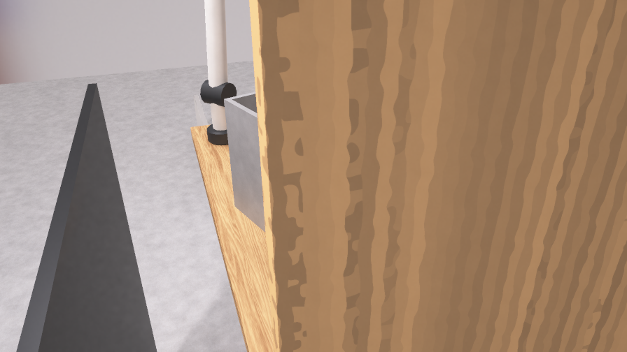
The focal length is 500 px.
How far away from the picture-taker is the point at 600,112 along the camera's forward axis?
0.309 metres

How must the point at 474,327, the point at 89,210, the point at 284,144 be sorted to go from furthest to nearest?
the point at 89,210
the point at 474,327
the point at 284,144

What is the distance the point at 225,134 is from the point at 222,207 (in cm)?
29.2

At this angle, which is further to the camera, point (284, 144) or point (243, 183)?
point (243, 183)

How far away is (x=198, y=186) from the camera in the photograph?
2.921 meters

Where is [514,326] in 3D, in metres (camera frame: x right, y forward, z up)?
(0.154, 0.383, -0.116)

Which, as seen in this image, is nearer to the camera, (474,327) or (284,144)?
(284,144)

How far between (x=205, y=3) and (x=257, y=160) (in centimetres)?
47.4

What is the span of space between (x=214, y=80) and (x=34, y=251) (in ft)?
5.677

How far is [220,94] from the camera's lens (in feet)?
3.817

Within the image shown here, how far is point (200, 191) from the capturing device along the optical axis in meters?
2.862

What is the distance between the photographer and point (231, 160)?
0.922m

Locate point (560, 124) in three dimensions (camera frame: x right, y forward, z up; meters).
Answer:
(0.151, 0.304, 0.031)

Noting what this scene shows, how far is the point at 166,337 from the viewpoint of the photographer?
188.4 centimetres

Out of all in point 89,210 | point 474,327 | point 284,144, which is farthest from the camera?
point 89,210

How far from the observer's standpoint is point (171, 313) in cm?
199.9

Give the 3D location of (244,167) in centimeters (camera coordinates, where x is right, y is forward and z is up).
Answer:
(-12.2, 88.4, 1.5)

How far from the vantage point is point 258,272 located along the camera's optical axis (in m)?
0.796

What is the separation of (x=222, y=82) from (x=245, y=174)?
0.370 m

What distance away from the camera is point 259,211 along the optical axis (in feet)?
2.917

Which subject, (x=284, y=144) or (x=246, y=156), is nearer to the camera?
(x=284, y=144)

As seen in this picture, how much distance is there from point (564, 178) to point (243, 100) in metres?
0.642

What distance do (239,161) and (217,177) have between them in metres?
0.203
